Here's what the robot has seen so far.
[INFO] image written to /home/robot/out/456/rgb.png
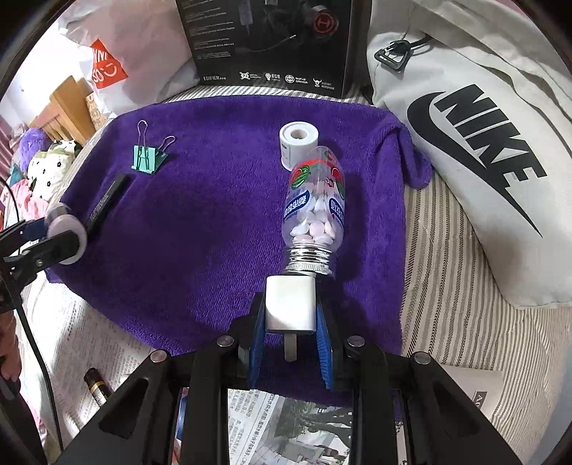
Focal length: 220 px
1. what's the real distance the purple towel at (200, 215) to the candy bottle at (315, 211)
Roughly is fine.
approx 9 centimetres
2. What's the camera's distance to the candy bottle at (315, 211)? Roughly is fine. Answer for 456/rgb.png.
Maybe 11 centimetres.
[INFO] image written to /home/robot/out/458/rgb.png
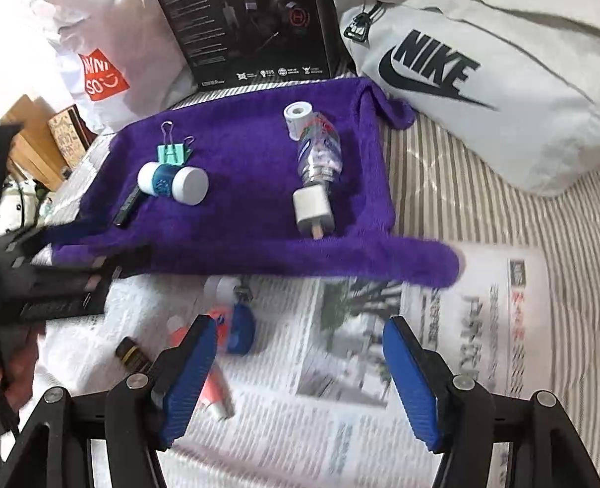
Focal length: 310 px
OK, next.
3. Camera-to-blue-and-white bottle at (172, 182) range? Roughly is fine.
Somewhere near 26 centimetres.
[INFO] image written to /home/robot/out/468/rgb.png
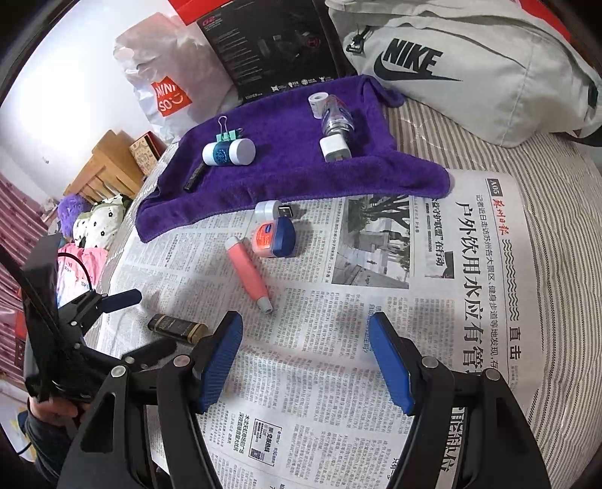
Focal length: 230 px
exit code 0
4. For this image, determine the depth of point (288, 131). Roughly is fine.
The camera is 29 centimetres from point (288, 131).
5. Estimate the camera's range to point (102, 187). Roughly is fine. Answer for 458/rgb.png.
I'd estimate 32 centimetres.
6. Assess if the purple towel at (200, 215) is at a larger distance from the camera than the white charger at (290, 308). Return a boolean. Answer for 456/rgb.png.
true
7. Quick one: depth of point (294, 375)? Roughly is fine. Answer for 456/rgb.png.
The camera is 11 centimetres from point (294, 375).
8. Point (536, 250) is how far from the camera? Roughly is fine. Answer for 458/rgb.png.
Depth: 18 centimetres.
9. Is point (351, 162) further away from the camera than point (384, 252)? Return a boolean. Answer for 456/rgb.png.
true
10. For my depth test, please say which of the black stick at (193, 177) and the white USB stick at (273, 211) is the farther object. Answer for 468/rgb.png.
The black stick is more distant.
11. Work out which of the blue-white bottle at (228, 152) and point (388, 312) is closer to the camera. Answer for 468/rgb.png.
Point (388, 312) is closer to the camera.
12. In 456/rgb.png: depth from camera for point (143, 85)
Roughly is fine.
Around 20 centimetres.
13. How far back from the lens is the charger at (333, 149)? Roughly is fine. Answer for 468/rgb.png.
20 centimetres.
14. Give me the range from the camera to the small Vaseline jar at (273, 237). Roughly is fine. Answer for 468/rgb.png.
Roughly 19 centimetres.
